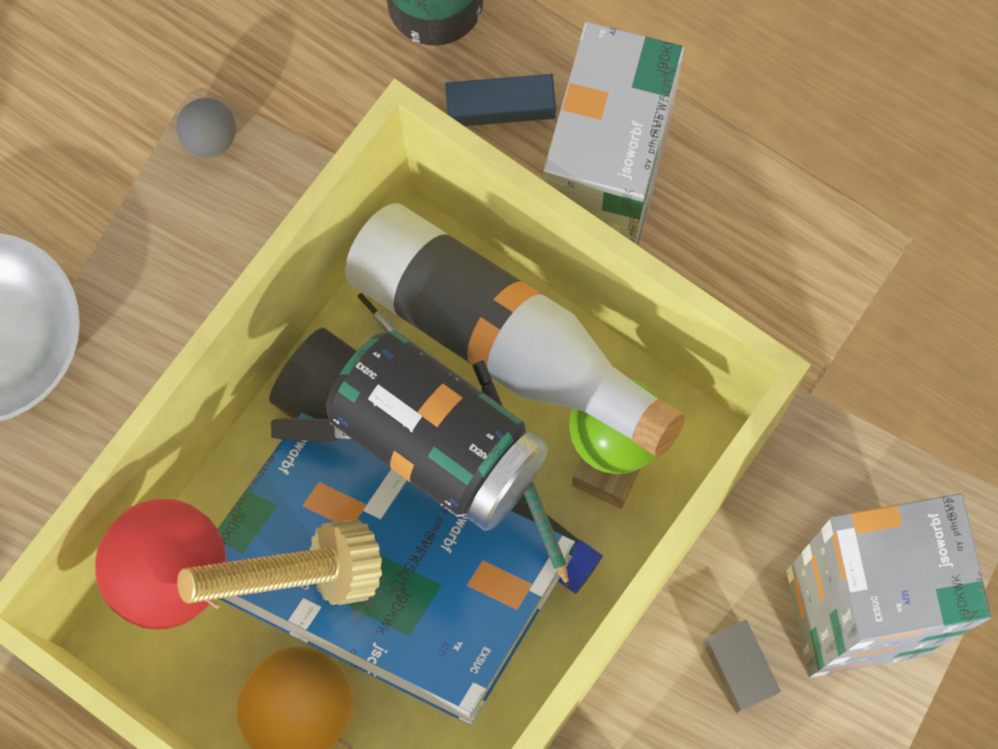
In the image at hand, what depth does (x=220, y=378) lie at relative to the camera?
1287mm

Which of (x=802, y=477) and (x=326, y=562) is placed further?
(x=802, y=477)

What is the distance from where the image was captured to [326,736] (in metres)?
1.279

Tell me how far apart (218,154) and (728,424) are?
384 mm

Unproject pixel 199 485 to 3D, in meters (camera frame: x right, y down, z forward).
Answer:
(-0.195, 0.072, 1.374)

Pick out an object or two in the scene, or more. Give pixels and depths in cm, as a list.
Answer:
- bolt (325, 564): 121.7 cm

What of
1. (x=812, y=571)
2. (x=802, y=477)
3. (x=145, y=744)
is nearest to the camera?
(x=145, y=744)

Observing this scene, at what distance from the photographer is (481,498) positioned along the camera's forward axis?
120.0cm

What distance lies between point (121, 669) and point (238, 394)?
0.191 meters

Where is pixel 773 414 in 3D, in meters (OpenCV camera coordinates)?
(0.158, 0.023, 1.209)

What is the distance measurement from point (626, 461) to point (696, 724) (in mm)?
181

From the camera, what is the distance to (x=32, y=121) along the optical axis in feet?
4.717

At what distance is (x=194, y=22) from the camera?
1453mm

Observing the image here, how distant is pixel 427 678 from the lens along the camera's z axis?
1.220 metres

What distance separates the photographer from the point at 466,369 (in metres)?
1.389

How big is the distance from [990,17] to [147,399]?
4.902 ft

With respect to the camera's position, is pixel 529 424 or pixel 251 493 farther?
pixel 529 424

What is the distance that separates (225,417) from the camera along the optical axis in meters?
1.354
